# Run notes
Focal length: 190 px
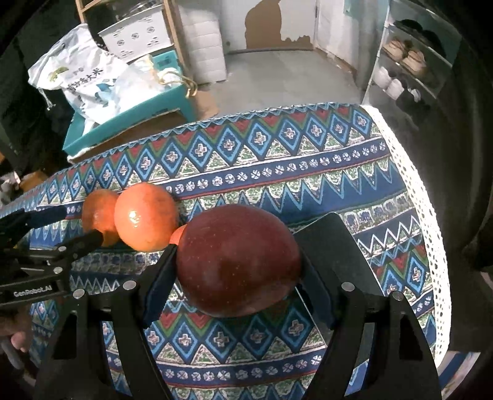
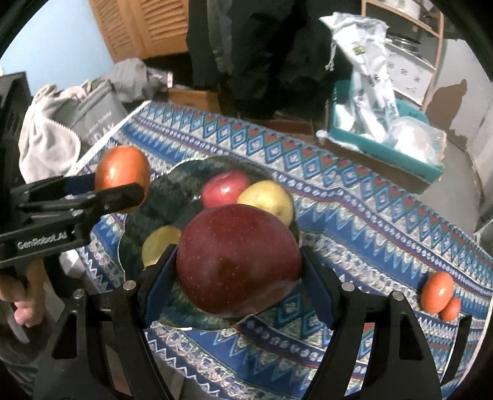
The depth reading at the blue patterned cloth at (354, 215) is 230 millimeters.
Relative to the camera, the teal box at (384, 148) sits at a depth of 327 millimeters.
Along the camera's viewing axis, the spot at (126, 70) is 585 millimeters out.
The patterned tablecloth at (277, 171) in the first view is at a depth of 209 millimeters.
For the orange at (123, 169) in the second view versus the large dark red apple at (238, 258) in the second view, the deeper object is the orange.
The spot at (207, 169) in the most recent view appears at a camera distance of 312 millimeters.
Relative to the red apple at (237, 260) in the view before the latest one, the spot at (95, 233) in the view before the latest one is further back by 53 millimeters.
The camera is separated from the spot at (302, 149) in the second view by 306 millimeters.
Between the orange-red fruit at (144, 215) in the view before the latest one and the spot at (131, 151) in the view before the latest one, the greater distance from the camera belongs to the spot at (131, 151) in the view before the latest one.
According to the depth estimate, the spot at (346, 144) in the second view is 374 millimeters from the camera.
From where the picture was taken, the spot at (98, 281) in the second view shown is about 227 millimeters away.
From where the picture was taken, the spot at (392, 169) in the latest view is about 354 millimeters away.
